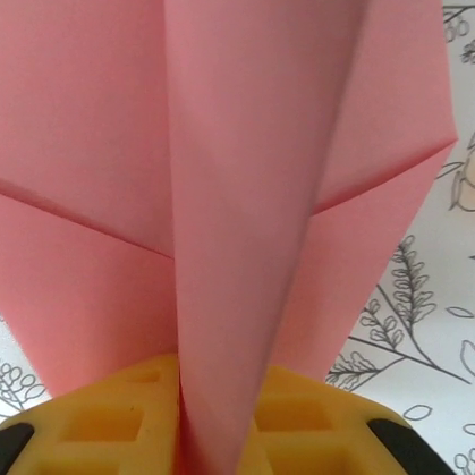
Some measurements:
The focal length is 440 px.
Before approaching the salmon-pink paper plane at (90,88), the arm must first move 1.9 cm left and 5.7 cm up.
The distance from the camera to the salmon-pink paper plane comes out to 7.5 cm.
